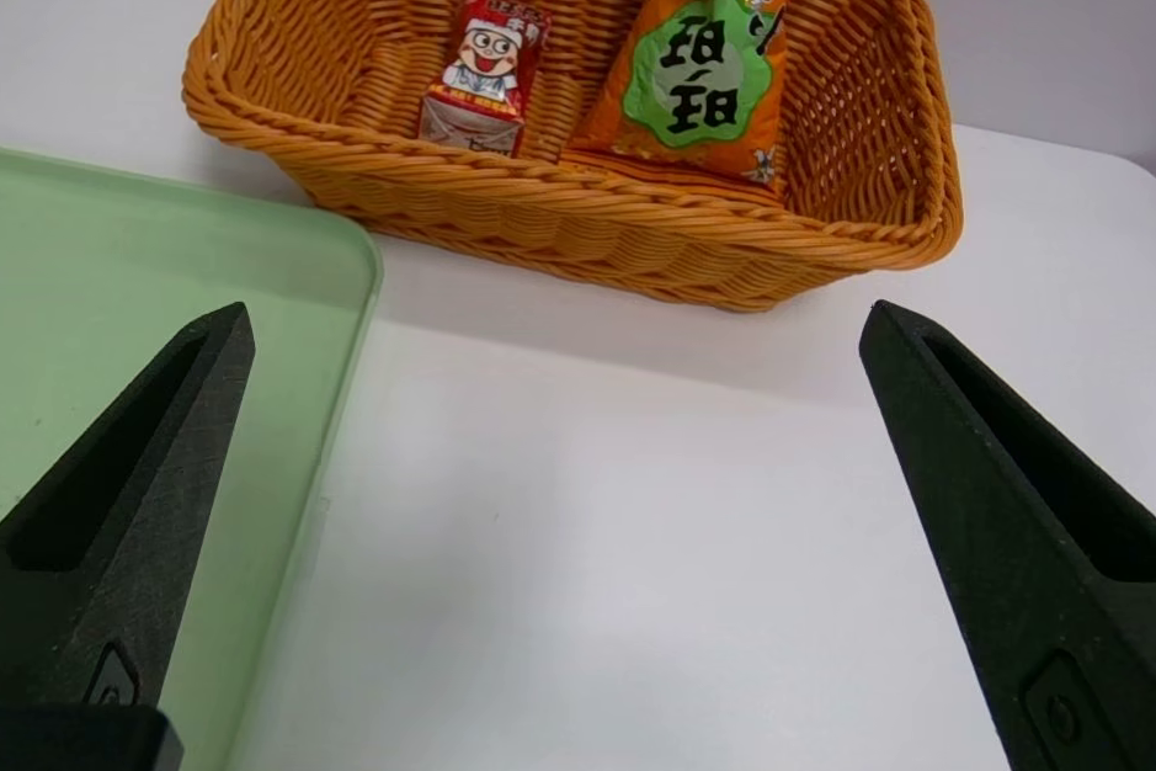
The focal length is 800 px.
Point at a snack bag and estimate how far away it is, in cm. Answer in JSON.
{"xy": [475, 100], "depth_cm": 35.2}
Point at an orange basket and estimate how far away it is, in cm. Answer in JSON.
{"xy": [317, 51], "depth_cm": 37.9}
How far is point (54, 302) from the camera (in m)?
0.34
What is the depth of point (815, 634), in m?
0.29
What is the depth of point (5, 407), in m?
0.31
